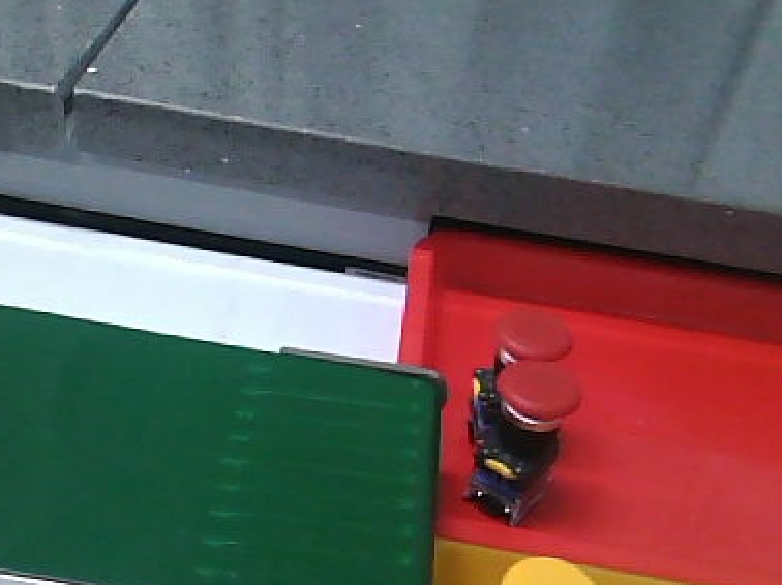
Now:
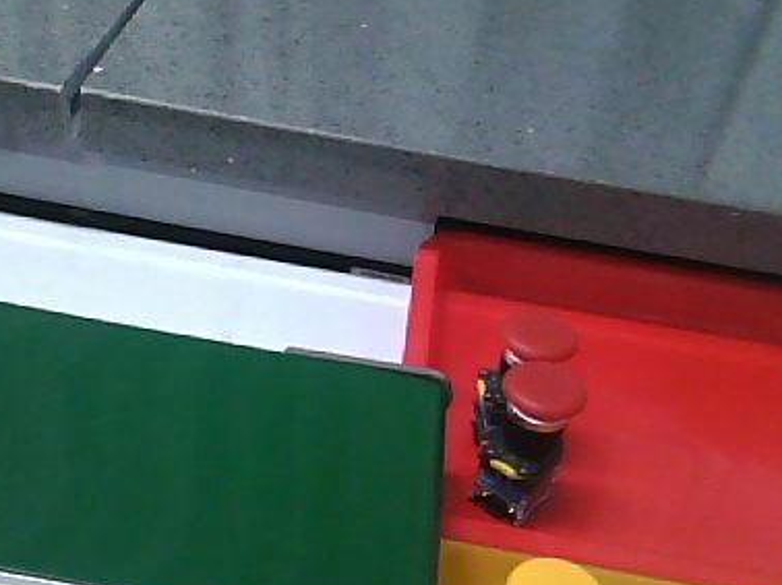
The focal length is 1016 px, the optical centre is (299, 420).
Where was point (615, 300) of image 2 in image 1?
[610, 299]
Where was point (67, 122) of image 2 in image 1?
[60, 123]
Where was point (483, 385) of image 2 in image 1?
[477, 384]
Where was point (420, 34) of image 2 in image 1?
[415, 33]
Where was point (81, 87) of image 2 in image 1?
[75, 88]
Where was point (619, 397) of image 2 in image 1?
[614, 396]
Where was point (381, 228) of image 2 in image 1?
[376, 228]
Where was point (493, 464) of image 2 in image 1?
[488, 463]
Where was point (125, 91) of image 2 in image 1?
[118, 92]
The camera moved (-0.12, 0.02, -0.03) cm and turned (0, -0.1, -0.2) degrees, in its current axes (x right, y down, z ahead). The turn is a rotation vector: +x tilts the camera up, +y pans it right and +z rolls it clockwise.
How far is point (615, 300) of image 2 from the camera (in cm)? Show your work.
In image 1: (610, 299)
Lens distortion: small
With the camera's turn undone = (610, 299) rotated by (0, 0.1, 0.2) degrees = (612, 300)
Shift in x = 612 − 615 = -3 px, too small to triangulate
Depth ≈ 62.9 cm
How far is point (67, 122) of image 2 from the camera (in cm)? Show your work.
In image 1: (60, 123)
Lens distortion: small
With the camera's turn undone = (60, 123) rotated by (0, 0.1, 0.2) degrees = (63, 122)
Shift in x = 63 − 67 = -4 px, too small to triangulate
Depth ≈ 60.2 cm
